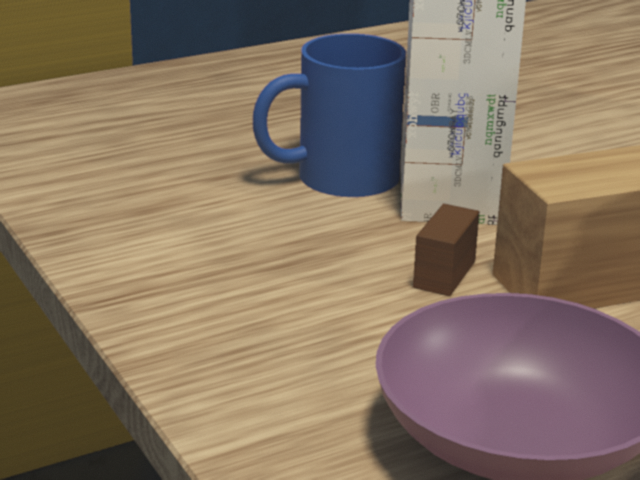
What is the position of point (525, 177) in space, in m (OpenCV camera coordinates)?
(0.116, -0.035, 0.752)

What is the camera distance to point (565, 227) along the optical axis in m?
0.73

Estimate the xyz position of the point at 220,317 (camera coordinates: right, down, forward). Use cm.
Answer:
(-5.6, 4.4, 75.4)

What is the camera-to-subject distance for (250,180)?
91.4cm

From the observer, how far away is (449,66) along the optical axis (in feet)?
2.67

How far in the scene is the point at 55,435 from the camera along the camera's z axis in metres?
1.91

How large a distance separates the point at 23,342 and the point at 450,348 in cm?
122.3

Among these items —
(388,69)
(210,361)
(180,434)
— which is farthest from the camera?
(388,69)

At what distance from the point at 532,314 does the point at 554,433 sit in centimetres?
7.3

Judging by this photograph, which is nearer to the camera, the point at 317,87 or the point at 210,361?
the point at 210,361

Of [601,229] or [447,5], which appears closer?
[601,229]

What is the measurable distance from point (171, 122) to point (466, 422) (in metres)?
0.42

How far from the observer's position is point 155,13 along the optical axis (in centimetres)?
319.3

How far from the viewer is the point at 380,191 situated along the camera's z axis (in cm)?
89.9

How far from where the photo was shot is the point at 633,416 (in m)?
0.65

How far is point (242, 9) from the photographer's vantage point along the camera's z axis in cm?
319.9

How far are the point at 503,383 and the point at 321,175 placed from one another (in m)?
0.25

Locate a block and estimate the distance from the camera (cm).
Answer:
[445,249], 76.6 cm
